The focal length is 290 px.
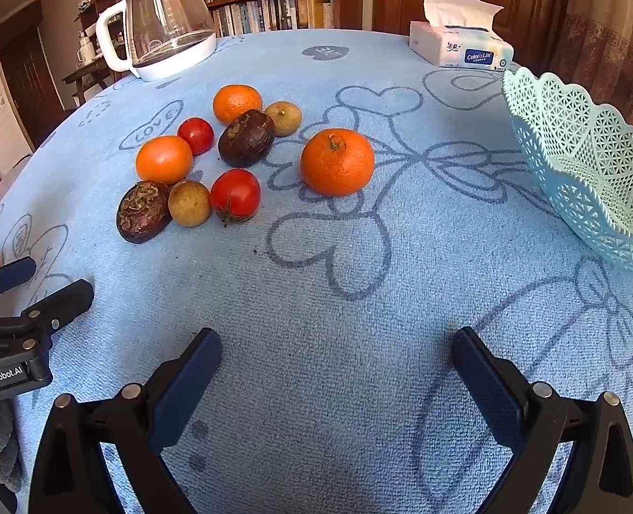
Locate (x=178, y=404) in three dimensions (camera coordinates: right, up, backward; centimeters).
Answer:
(-4.3, -4.5, -7.2)

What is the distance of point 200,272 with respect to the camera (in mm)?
133

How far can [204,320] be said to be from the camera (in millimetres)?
119

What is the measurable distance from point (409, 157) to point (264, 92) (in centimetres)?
16.0

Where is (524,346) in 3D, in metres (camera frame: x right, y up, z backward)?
(0.091, -0.041, -0.097)

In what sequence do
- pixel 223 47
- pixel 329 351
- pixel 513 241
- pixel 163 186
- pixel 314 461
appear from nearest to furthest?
pixel 314 461 → pixel 329 351 → pixel 513 241 → pixel 163 186 → pixel 223 47

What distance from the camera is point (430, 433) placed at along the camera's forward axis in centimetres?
8.5

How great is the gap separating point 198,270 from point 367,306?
0.08m

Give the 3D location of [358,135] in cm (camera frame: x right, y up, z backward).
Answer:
(2.1, 6.2, -13.6)

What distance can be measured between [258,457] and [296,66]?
34.6cm

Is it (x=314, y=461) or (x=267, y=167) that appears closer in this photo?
(x=314, y=461)

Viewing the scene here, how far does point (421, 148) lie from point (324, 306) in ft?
0.42

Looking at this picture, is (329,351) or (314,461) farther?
(329,351)

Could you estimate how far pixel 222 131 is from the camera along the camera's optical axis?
20.4 cm

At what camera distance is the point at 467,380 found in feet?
0.28

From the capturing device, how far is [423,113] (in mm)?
198

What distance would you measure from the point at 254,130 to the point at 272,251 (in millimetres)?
79

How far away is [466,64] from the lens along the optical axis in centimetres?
26.5

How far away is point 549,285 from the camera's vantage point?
111 millimetres

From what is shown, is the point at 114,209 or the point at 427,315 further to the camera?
the point at 114,209

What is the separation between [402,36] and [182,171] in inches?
16.34

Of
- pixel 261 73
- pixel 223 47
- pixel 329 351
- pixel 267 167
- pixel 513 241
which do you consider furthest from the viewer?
pixel 223 47

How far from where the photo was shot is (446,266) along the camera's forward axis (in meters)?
0.12
